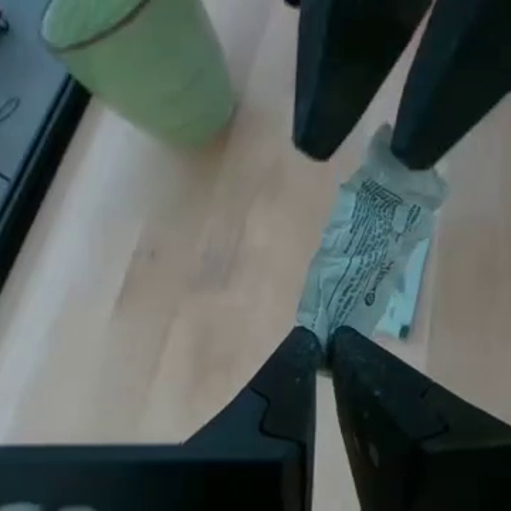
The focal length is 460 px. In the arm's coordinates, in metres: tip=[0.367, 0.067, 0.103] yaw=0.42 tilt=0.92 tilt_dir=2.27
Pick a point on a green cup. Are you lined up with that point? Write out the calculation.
Green cup: at (138, 48)
Spot straight below the gripper: (387, 420)
Error right in the picture ≈ -0.092 m
Error up in the picture ≈ 0.175 m
Picture right, in the arm's axes = (cos(yaw), sin(yaw)) = (cos(0.42), sin(0.42)) = (0.913, 0.408)
Picture up, in the arm's axes = (-sin(yaw), cos(yaw)) = (-0.408, 0.913)
Move = error right × picture right + error up × picture up = -0.092 × (0.913, 0.408) + 0.175 × (-0.408, 0.913) = (-0.155, 0.122) m
Target = tip + move = (0.367, 0.067) + (-0.155, 0.122) = (0.212, 0.189) m
Length of the move = √((-0.155)² + 0.122²) = 0.197 m
Lined up (within 0.02 m)? 0.197 ≥ 0.02, so no
